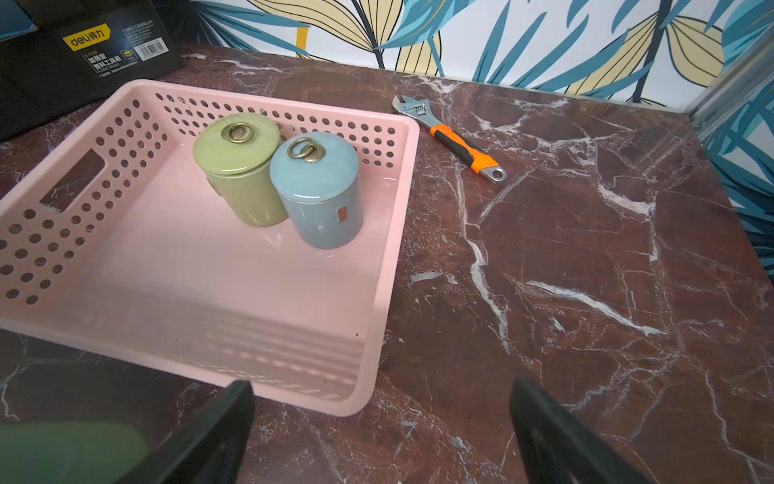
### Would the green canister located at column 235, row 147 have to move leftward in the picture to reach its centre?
no

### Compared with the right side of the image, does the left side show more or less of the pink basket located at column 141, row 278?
more

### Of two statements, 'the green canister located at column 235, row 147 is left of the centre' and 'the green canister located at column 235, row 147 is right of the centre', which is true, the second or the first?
the first

